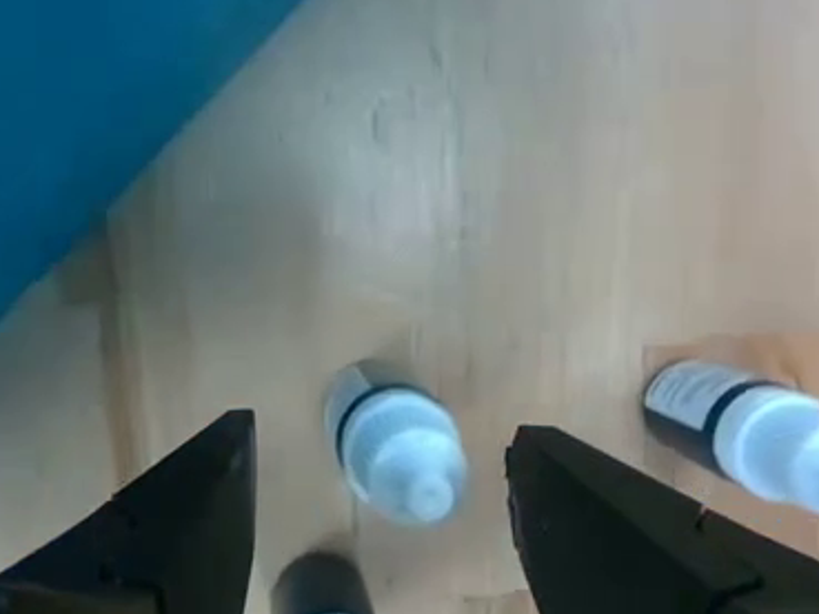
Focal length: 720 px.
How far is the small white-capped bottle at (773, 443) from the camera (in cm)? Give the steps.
Real size ≈ 1.7 cm
Opposite edges: (748, 488), (803, 394)
Size in the image = √((803 − 748)² + (488 − 394)²) = 109 px
Distance = focal length × real size / size in the image = 720 × 1.7 / 109 = 11.2 cm
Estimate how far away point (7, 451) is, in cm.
13.2
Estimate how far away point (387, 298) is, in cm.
13.5
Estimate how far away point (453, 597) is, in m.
0.143
